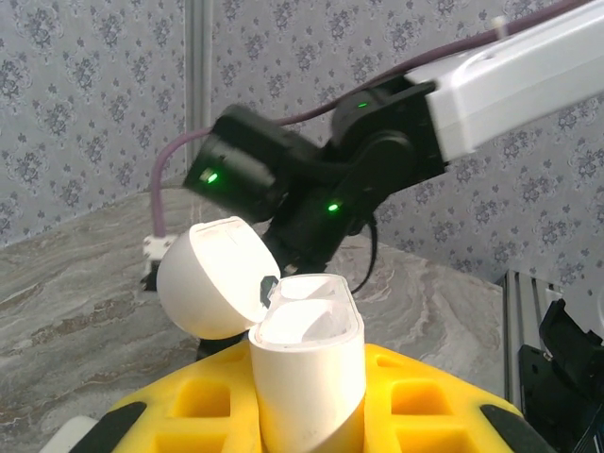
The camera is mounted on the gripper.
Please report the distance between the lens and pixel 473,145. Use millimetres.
238 mm
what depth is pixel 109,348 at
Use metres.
0.424 m
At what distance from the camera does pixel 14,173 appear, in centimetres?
55.1 cm
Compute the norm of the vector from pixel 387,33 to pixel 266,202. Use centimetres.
52.6 cm
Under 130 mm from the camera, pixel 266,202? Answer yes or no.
no
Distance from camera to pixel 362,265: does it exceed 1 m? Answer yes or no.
no
